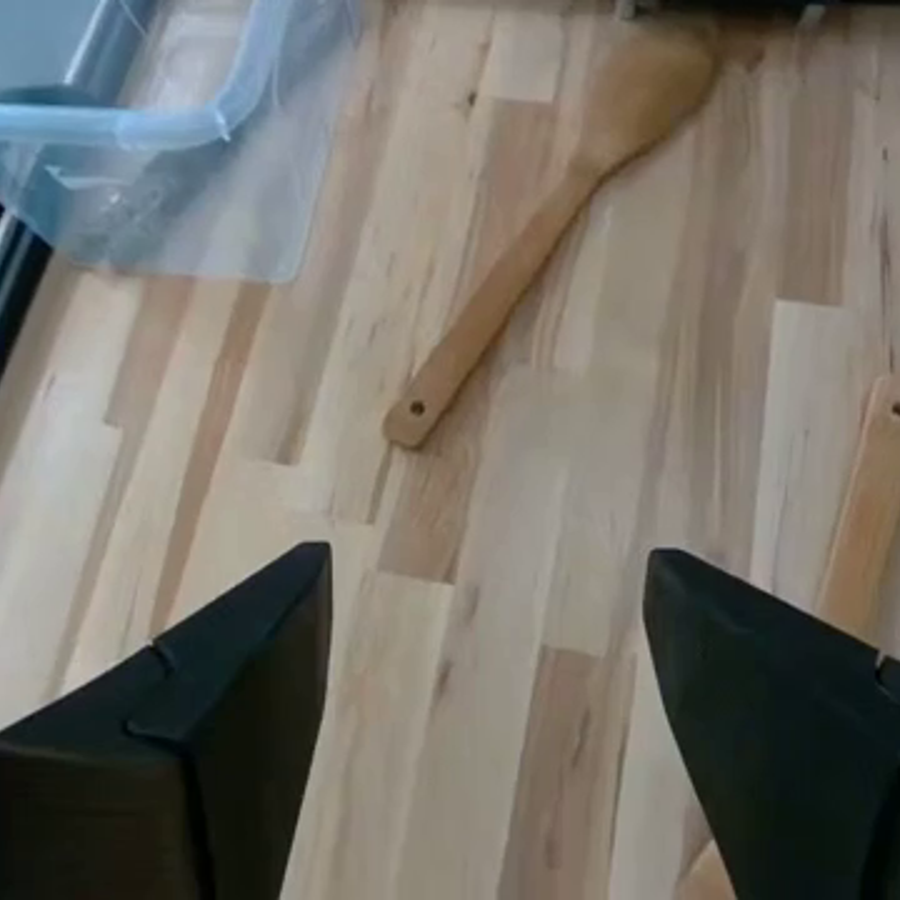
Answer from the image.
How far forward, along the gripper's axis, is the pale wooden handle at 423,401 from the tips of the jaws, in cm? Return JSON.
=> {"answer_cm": 30.0}
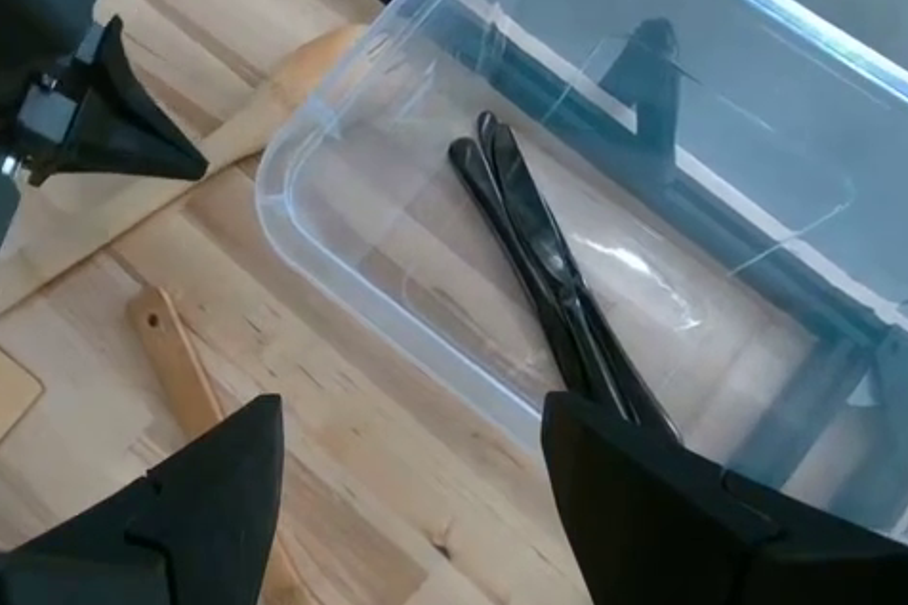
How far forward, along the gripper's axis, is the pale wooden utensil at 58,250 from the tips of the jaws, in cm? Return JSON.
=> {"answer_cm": 25.7}
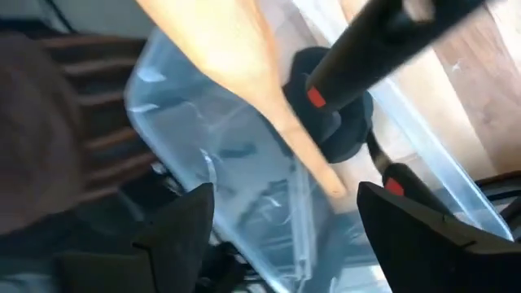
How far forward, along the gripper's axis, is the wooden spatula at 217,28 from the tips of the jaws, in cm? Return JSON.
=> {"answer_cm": 9.0}
